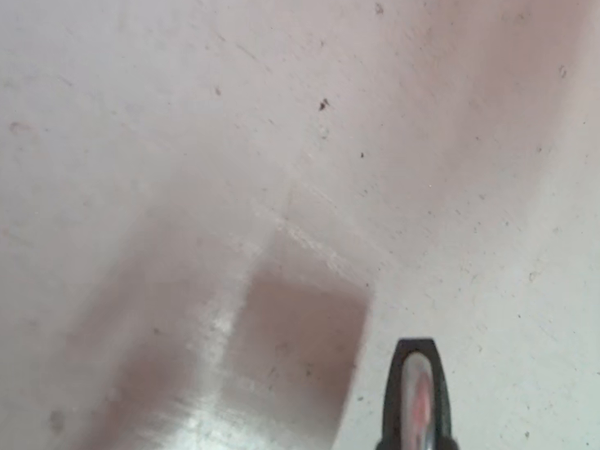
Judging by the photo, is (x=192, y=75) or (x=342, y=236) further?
(x=342, y=236)

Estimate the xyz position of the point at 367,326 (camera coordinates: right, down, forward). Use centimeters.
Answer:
(1.8, 2.3, 14.1)

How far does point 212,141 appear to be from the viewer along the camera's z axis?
0.374 ft

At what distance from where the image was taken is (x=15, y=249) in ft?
0.32

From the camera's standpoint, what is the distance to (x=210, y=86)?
0.11 m

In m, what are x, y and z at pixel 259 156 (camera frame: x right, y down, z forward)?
(-0.008, -0.014, 0.120)

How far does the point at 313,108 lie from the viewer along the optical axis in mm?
127

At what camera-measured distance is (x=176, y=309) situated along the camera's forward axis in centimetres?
11.2

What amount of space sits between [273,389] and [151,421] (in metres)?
0.03

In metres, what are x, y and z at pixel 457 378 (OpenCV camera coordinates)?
(0.048, 0.043, 0.163)

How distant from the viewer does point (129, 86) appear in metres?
0.10

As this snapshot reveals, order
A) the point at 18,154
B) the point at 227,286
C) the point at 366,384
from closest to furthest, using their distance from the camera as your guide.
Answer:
the point at 18,154 < the point at 227,286 < the point at 366,384

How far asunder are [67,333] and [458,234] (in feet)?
0.34

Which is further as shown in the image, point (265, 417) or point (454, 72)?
point (454, 72)

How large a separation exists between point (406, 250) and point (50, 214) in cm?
8.5

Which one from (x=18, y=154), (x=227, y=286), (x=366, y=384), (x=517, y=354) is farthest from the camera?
(x=517, y=354)

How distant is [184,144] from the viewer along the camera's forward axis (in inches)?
4.35

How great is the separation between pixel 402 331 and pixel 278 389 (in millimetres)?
39

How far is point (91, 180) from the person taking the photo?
10.2 cm

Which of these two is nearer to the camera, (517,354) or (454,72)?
(454,72)

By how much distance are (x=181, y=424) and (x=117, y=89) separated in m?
0.06

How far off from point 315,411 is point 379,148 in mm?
61

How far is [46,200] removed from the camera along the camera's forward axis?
9.9cm
